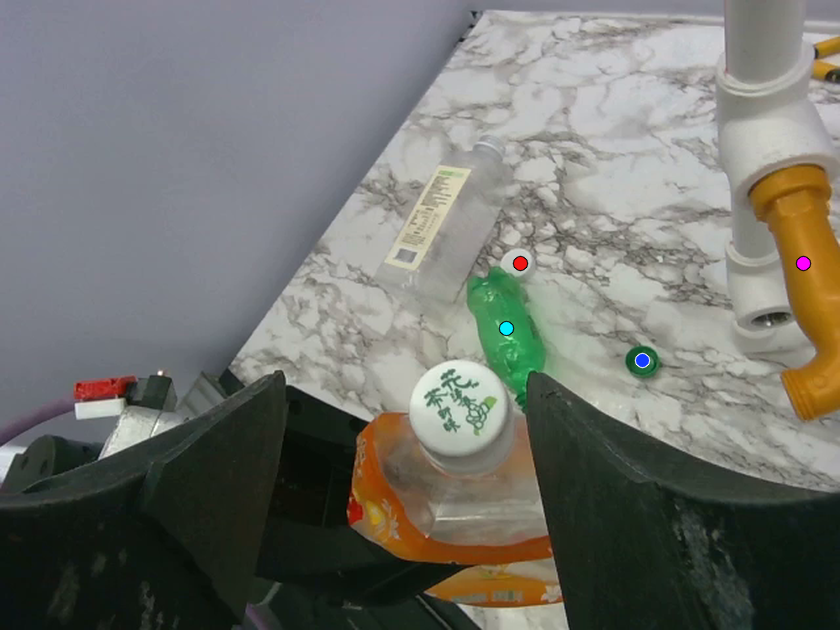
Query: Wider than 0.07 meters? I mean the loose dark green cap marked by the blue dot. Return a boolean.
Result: false
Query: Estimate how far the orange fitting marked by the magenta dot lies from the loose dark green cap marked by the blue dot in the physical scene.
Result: The loose dark green cap marked by the blue dot and the orange fitting marked by the magenta dot are 0.308 meters apart.
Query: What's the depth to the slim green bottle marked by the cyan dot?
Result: The camera's distance to the slim green bottle marked by the cyan dot comes out to 0.522 meters.
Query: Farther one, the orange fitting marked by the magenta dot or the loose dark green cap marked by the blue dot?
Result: In terms of distance to the camera, between the orange fitting marked by the magenta dot and the loose dark green cap marked by the blue dot the larger belongs to the loose dark green cap.
